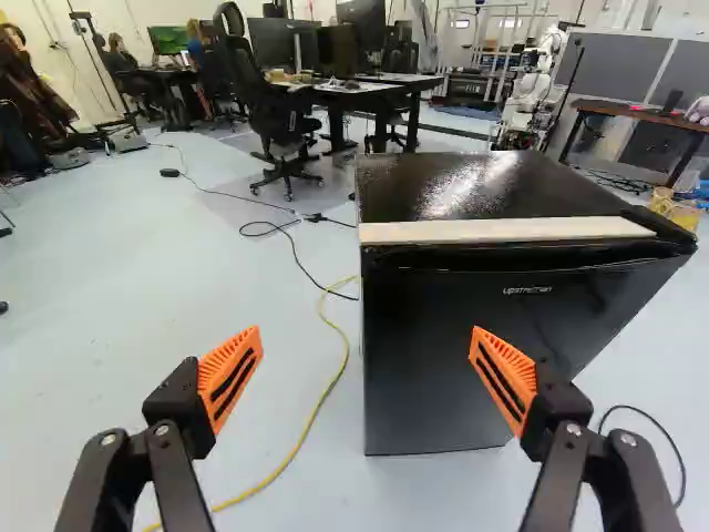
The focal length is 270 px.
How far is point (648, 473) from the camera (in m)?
0.086
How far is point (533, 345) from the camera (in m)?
0.473
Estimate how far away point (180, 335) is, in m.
1.175
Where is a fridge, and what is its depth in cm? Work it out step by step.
Location: (427, 344)
Endpoints: (361, 305), (652, 296)
Size in pixels = sqrt((652 - 361)**2 + (305 - 296)**2) = 291 px
True size ~ 45.9 cm
Depth = focal length * true size / size in pixels = 270 * 45.9 / 291 = 42.6 cm
